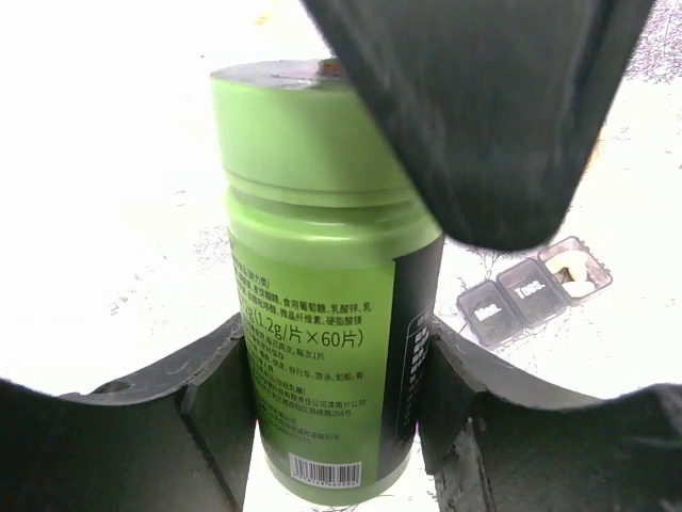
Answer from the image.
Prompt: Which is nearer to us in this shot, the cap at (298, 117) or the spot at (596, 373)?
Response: The cap at (298, 117).

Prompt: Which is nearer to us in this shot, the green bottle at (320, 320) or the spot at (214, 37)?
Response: The green bottle at (320, 320).

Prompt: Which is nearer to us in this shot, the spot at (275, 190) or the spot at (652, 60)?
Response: The spot at (275, 190).

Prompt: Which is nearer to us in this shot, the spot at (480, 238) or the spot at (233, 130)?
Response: The spot at (480, 238).

